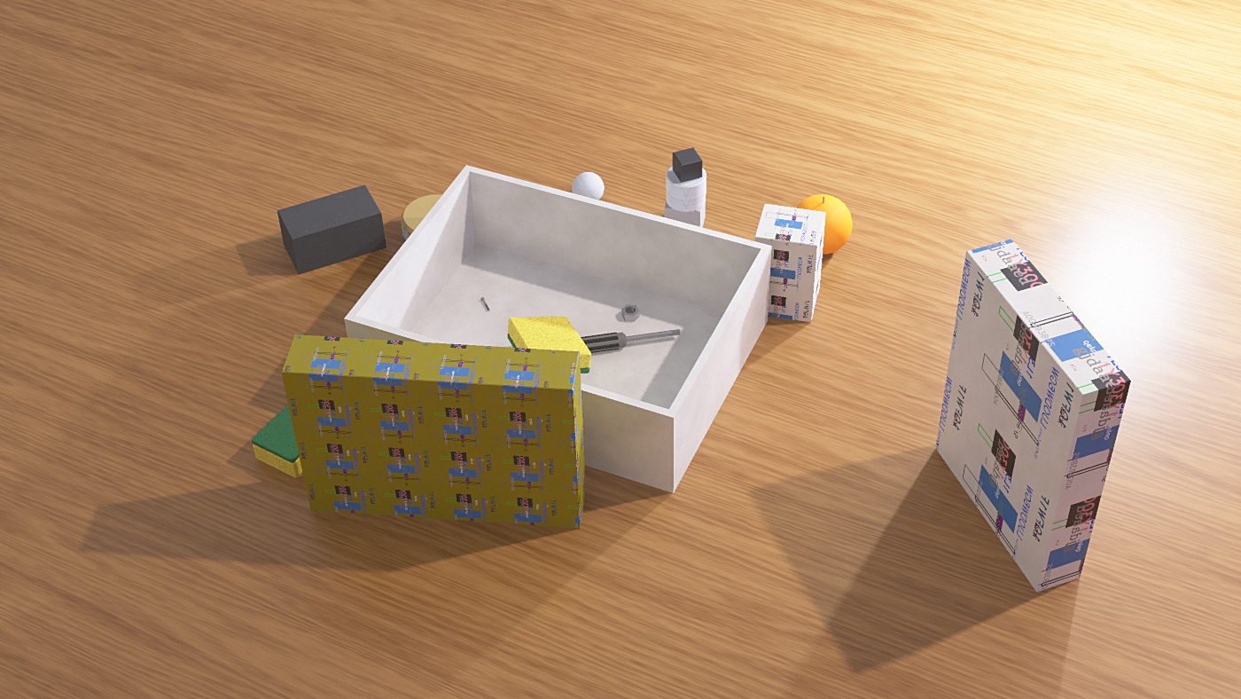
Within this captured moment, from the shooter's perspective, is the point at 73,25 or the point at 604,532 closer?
the point at 604,532

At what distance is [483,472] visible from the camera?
1864 millimetres

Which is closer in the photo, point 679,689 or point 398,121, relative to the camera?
point 679,689

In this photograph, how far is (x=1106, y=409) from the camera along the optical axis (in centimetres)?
166.5

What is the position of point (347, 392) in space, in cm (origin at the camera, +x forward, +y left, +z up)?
(180.0, 27.9, -4.4)

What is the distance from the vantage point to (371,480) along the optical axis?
6.204 feet

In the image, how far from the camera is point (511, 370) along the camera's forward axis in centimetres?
178.4

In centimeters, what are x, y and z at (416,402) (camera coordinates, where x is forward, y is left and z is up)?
(179.9, 20.8, -5.4)

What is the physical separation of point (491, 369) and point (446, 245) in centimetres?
41.6

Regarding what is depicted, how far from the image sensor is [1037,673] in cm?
176.6

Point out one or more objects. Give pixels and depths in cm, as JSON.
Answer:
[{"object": "box", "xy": [1028, 412], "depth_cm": 174.8}]

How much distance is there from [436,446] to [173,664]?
34.5 centimetres

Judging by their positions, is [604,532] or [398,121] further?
[398,121]

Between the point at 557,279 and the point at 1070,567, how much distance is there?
728mm

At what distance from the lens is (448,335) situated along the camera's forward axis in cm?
213.0

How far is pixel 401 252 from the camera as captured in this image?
2.063 metres

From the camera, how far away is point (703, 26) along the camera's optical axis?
260.1cm

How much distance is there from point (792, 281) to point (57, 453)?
873 mm
